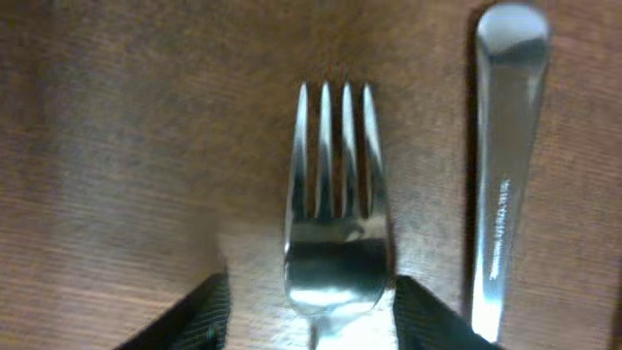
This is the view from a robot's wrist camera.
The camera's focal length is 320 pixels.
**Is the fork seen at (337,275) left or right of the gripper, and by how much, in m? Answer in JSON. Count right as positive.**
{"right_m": 0.008}

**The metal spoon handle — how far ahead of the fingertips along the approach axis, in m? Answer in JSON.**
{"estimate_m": 0.021}

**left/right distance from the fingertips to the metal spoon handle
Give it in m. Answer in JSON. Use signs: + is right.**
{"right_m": 0.055}

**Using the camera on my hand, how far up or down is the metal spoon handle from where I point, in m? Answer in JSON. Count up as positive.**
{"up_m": 0.072}

